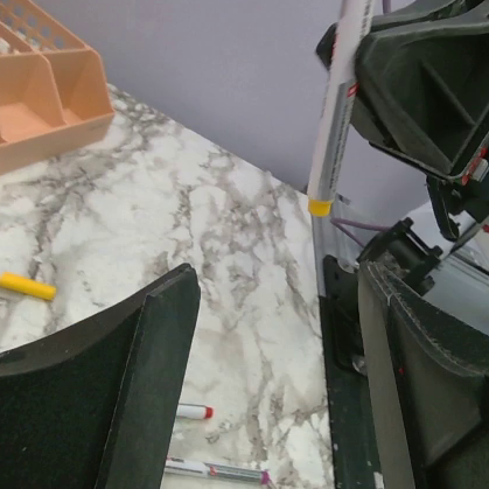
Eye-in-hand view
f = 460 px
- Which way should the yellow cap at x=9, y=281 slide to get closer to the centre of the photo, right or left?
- Right
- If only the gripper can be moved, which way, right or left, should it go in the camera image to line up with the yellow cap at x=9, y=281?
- Left
